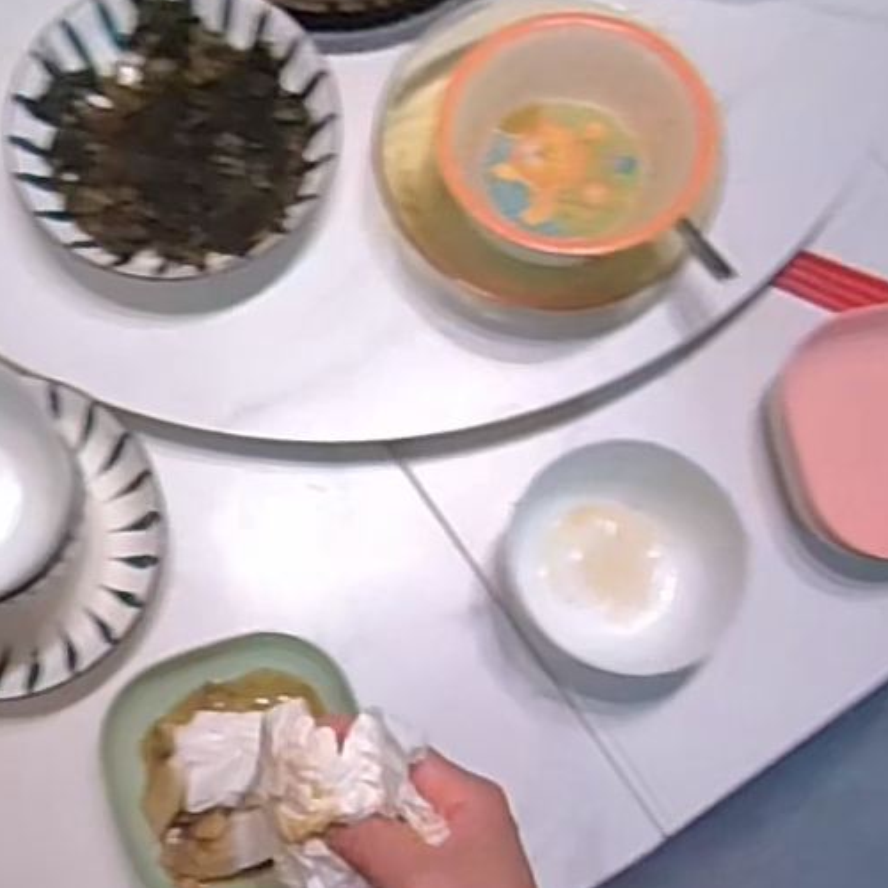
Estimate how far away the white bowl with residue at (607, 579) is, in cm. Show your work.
Endpoints: (496, 564), (748, 564)
Physical span ≈ 14.2 cm
Span in pixels = 748 - 496 = 252 px
Focal length ≈ 1000 px
Distance = focal length · physical span / span in pixels = 1000 · 14.2 / 252 = 56.3 cm
